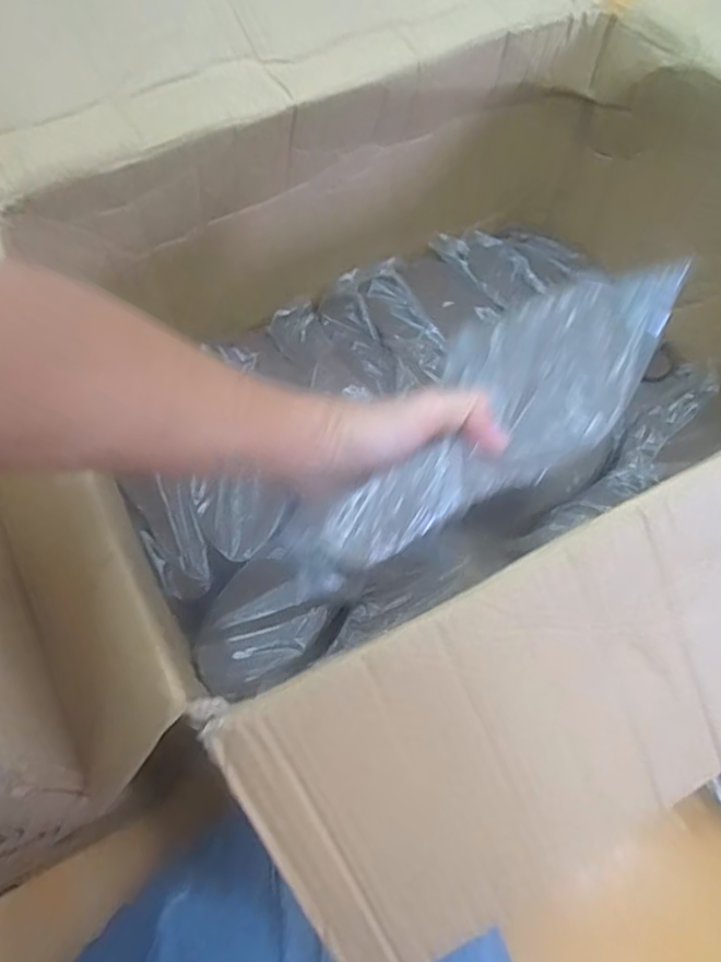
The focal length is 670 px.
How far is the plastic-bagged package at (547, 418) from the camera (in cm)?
36.1
